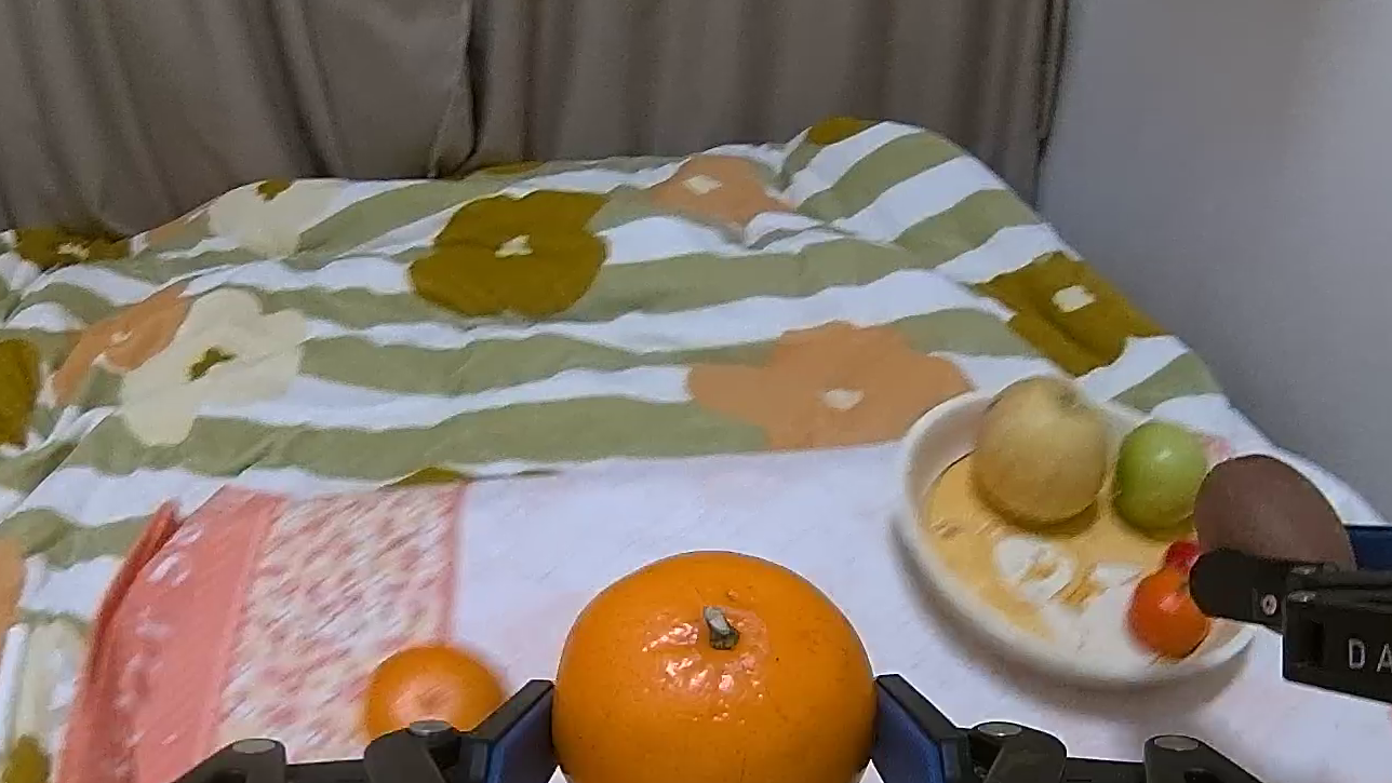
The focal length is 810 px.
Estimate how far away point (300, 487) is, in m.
0.682
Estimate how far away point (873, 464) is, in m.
0.429
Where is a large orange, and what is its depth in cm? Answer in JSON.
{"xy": [714, 690], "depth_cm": 12.3}
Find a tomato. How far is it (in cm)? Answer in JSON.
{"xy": [1164, 618], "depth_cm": 31.2}
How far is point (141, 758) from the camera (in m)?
0.270
